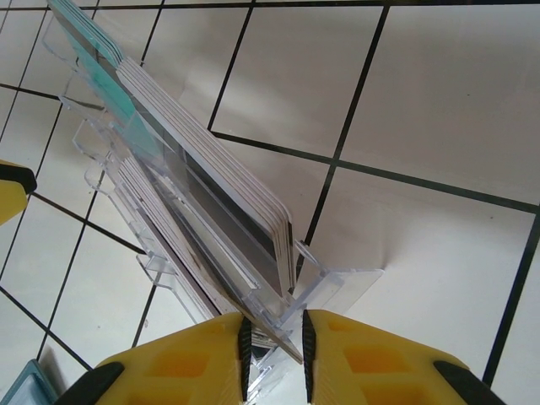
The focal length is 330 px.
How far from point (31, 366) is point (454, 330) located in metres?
0.313

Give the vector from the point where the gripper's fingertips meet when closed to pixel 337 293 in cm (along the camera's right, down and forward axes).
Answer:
(3.4, 1.1, 8.2)

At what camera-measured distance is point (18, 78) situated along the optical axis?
393mm

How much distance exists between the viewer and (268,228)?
78 millimetres

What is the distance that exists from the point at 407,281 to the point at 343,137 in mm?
87

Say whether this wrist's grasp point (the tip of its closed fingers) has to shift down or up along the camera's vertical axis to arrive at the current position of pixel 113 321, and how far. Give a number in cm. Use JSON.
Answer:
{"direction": "down", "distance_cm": 5.4}

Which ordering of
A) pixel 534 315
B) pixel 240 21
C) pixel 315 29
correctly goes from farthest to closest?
1. pixel 240 21
2. pixel 315 29
3. pixel 534 315

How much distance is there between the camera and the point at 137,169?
0.139 metres

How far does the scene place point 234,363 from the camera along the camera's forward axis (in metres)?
0.071

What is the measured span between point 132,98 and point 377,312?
150mm

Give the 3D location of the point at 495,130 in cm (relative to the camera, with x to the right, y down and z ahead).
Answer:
(10.9, -3.7, 16.0)

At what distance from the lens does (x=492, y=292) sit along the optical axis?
149 millimetres

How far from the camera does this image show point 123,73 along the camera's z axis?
0.375 feet

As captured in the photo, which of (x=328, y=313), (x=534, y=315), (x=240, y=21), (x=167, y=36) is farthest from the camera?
(x=167, y=36)

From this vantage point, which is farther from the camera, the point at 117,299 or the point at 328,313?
the point at 117,299

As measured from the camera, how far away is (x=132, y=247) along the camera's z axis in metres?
0.258

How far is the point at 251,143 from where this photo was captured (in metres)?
0.224

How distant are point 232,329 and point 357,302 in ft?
0.374

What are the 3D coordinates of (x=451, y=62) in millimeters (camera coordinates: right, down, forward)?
(96, -76, 174)

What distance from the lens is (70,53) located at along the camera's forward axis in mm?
348

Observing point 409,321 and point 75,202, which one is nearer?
point 409,321

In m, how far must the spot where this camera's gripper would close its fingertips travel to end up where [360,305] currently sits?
0.095

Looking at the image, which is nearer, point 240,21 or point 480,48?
point 480,48

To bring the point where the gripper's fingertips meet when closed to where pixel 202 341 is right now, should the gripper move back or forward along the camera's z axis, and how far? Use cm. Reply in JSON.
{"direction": "back", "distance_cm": 2.0}

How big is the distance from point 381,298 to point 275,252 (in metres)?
0.107

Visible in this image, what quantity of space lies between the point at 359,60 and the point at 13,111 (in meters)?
0.401

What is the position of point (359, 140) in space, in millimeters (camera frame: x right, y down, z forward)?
(51, -37, 190)
